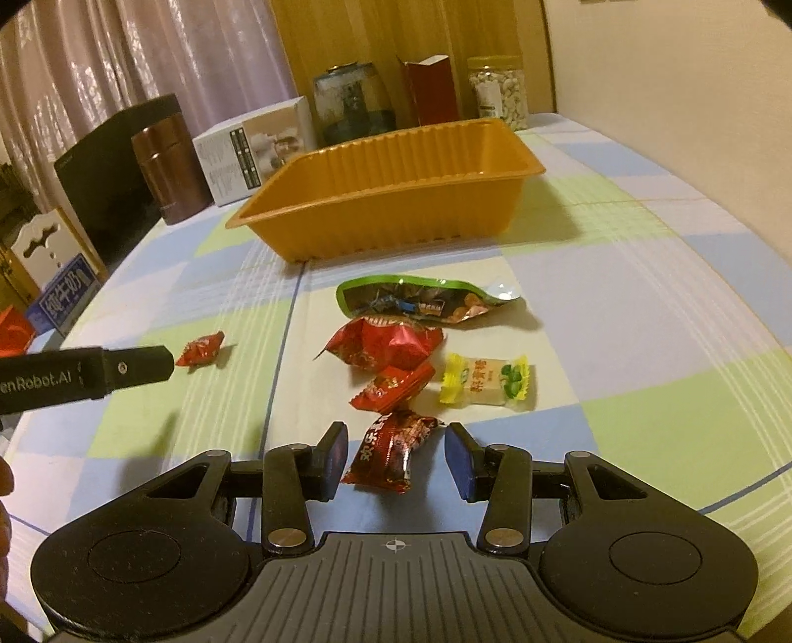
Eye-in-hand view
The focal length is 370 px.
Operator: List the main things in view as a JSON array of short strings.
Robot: ["black robot gripper", "red wrapped candies", "yellow wrapped candy", "green-edged pouch", "orange plastic tub", "brown metallic container", "white box", "clear jar", "checked tablecloth", "curtain"]
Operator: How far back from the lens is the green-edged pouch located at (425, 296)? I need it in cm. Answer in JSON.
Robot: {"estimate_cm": 22.1}
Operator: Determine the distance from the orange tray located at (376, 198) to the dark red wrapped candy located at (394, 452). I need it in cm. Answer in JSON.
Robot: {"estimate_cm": 19.7}
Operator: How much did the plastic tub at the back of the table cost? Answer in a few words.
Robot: Can't tell from the photo.
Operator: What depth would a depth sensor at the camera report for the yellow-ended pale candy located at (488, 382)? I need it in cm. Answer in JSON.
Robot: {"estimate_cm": 18.0}
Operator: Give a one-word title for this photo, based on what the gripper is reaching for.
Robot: Candy
